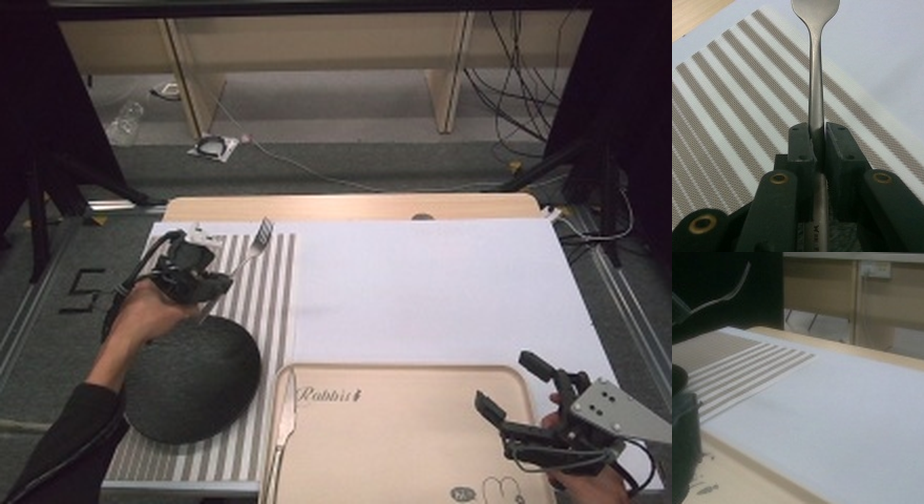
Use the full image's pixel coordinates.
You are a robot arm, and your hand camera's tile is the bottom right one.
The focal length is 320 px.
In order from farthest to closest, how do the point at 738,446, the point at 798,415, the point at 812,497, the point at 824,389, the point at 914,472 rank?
the point at 824,389 > the point at 798,415 > the point at 738,446 > the point at 914,472 > the point at 812,497

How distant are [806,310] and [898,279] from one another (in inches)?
15.51

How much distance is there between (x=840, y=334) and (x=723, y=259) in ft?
1.992

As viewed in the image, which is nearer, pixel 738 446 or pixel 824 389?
pixel 738 446

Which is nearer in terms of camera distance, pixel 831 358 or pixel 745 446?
pixel 745 446

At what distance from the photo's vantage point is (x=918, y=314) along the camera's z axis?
1.054 m

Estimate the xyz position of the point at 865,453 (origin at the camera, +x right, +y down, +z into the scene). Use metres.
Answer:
(0.070, 0.079, 0.330)

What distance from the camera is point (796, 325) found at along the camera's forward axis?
1.392m

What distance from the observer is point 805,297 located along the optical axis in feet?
4.252

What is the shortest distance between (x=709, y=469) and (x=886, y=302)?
0.959 meters

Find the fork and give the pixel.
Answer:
(713, 302)

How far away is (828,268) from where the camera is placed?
1.188m

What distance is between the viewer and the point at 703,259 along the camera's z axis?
75.3 centimetres

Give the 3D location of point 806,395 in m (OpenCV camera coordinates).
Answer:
(0.012, 0.025, 0.441)

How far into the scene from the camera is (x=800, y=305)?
4.326 feet

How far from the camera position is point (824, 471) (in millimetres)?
308

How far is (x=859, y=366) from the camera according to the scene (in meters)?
0.523

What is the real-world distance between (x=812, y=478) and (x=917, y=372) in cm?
28.8
